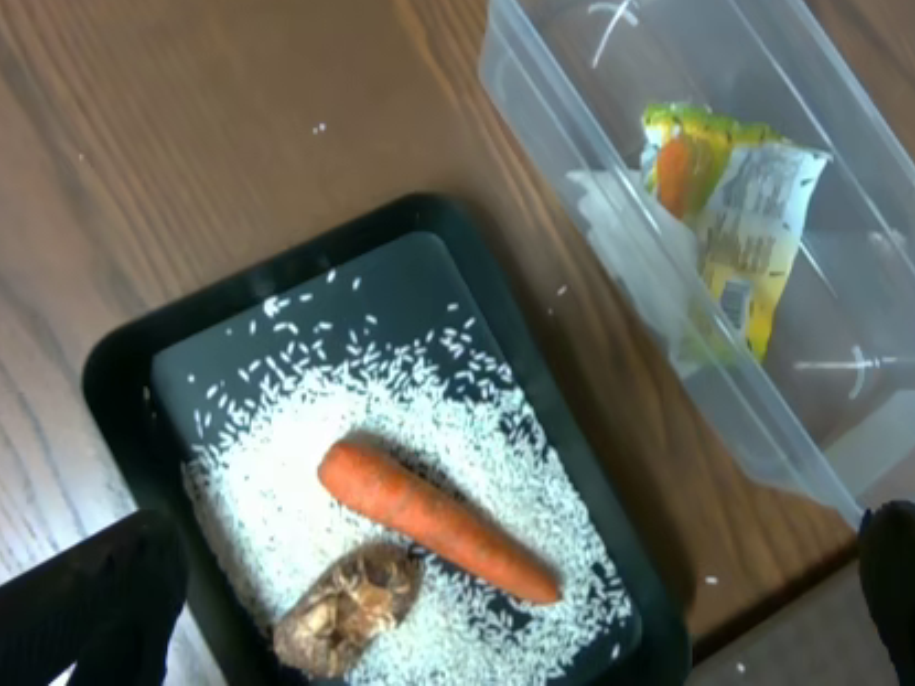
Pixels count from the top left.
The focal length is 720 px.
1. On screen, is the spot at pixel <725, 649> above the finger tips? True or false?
false
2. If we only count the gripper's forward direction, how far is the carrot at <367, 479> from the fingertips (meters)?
0.188m
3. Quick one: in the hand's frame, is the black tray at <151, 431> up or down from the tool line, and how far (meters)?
down: 0.137m
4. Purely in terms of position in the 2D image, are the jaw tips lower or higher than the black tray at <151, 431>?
lower
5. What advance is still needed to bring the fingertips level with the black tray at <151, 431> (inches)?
8.0in
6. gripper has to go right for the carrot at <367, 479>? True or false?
false
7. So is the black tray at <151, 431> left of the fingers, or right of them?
left
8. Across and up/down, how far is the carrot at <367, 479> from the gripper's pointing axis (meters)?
left: 0.073m; down: 0.152m
